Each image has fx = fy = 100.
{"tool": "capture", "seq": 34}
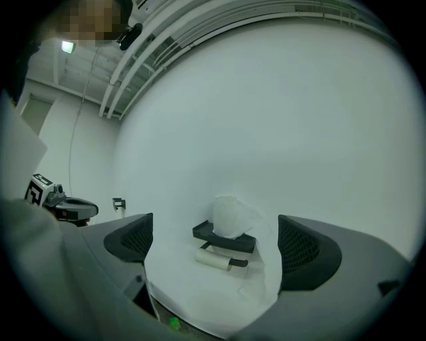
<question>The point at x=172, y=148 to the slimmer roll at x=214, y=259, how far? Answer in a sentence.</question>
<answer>My estimate is 491 mm.</answer>
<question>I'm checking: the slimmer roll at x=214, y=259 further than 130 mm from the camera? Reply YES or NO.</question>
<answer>YES.</answer>
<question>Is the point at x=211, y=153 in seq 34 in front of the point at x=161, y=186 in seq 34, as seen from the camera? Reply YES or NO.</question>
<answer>YES.</answer>
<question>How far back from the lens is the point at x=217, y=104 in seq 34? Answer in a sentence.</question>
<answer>The point at x=217, y=104 in seq 34 sits about 391 mm away.</answer>
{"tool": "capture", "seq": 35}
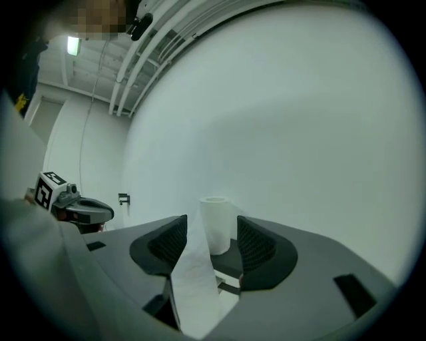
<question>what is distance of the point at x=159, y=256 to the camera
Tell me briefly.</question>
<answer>59 mm, roughly.</answer>
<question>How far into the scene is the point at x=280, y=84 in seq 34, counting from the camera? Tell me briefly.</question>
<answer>Maybe 264 mm.</answer>
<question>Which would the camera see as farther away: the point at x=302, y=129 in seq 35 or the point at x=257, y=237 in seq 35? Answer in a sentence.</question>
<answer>The point at x=302, y=129 in seq 35 is deeper.</answer>
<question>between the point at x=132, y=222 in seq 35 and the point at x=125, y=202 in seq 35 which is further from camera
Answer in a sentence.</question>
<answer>My answer is the point at x=125, y=202 in seq 35.</answer>
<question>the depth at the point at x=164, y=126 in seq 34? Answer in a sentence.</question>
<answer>It's roughly 568 mm from the lens.</answer>
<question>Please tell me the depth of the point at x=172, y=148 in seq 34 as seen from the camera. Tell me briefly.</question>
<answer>Depth: 490 mm.</answer>
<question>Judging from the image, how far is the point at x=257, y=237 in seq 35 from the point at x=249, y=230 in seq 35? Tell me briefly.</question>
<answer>14 mm or so.</answer>
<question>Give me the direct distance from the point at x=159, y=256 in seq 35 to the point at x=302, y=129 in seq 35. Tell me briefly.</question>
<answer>roughly 264 mm</answer>
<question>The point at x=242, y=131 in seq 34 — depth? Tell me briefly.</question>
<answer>Estimated at 320 mm.</answer>
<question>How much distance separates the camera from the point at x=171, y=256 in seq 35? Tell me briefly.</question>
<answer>Depth: 74 mm.</answer>
